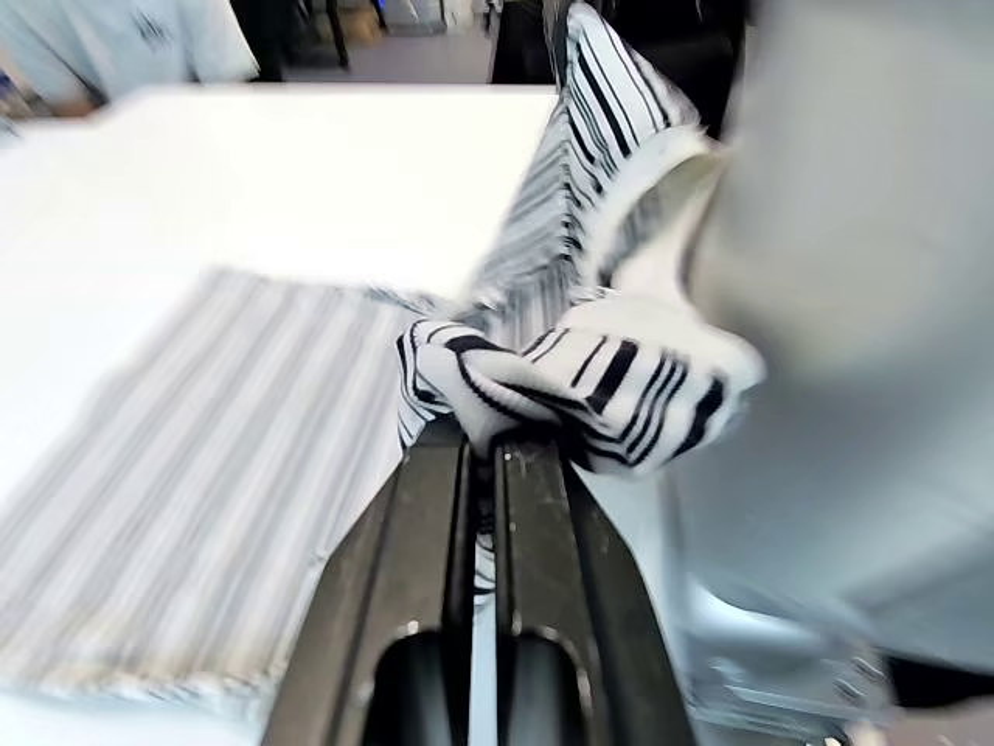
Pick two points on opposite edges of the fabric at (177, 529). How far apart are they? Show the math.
Real span ≈ 29.9 cm
Edges: (90, 693), (307, 286)
Span in pixels = √((307 − 90)² + (693 − 286)²) = 461 px
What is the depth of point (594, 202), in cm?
14.5
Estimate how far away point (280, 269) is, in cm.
42.3
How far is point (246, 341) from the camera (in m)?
0.36
